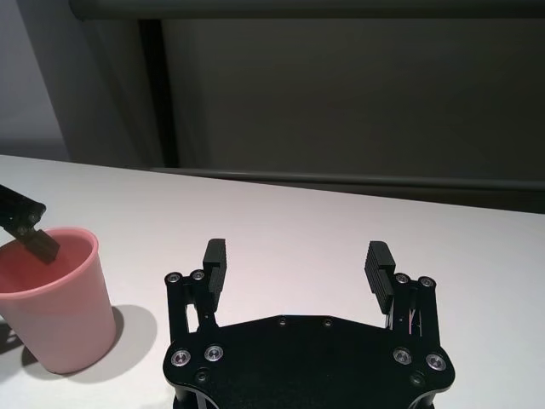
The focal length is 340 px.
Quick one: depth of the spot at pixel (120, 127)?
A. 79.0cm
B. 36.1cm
A. 79.0cm
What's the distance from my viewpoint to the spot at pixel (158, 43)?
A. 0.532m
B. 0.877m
B. 0.877m
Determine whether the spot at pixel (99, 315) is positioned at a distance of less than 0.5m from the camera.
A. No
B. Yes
B. Yes
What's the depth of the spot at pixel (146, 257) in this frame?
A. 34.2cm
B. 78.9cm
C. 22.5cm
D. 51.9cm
A. 34.2cm
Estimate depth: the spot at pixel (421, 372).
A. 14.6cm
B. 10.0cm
B. 10.0cm
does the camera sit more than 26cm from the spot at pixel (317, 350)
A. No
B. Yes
A. No
